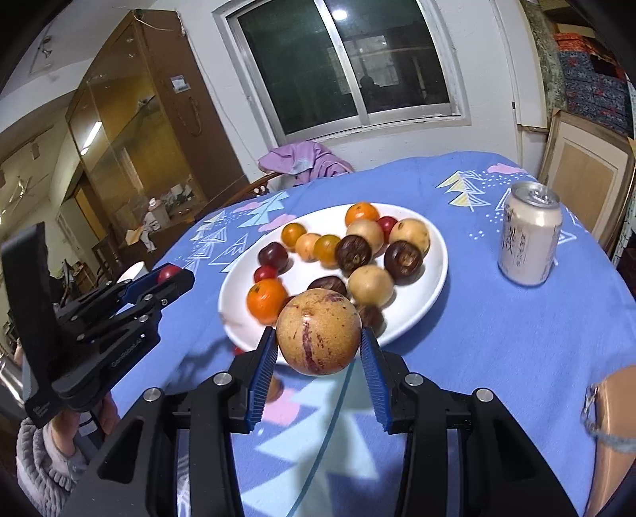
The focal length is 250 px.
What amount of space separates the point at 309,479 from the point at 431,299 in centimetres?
16.6

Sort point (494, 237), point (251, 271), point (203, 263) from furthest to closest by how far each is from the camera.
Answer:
1. point (203, 263)
2. point (251, 271)
3. point (494, 237)

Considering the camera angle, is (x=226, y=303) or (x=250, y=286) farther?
(x=250, y=286)

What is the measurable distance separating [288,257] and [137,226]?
6.023 feet

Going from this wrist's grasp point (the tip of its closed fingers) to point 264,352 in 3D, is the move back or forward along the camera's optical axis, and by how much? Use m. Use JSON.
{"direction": "back", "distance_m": 0.031}

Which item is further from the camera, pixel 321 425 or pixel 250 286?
pixel 250 286

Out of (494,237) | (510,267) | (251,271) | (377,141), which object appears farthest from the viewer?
(377,141)

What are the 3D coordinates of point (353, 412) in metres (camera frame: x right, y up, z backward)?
(0.026, -0.109, -0.165)

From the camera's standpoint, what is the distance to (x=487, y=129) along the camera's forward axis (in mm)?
911

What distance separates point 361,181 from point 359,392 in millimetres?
421

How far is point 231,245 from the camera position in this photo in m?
0.473

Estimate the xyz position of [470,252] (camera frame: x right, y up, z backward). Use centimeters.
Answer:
(17.7, 2.2, -24.8)

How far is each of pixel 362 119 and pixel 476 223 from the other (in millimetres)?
1210

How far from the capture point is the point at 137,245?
1.301 m

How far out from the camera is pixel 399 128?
110.4 cm

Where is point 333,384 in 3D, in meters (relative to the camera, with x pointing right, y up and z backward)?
(0.011, -0.095, -0.189)

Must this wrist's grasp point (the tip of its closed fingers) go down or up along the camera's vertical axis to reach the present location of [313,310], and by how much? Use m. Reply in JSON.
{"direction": "up", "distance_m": 0.018}

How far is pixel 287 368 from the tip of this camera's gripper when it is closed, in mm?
107

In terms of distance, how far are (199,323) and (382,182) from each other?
412 mm

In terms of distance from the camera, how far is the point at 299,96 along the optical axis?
1209mm

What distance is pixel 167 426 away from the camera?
2.24 inches

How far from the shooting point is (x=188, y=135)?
99.8 cm

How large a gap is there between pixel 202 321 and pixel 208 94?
57.84 inches

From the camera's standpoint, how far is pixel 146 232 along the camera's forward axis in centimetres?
124.9

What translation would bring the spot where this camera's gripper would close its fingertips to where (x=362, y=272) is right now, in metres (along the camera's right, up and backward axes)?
(0.038, 0.035, -0.093)

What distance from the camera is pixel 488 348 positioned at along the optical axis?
0.526 feet

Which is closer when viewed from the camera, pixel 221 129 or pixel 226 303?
pixel 226 303
